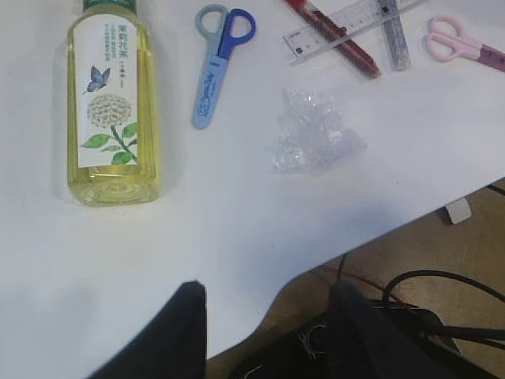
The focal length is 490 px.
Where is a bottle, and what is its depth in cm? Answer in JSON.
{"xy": [112, 126], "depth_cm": 32.9}
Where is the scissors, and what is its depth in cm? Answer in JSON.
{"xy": [463, 45], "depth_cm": 47.4}
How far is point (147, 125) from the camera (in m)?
0.346
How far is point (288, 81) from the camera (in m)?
0.436
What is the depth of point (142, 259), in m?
0.367
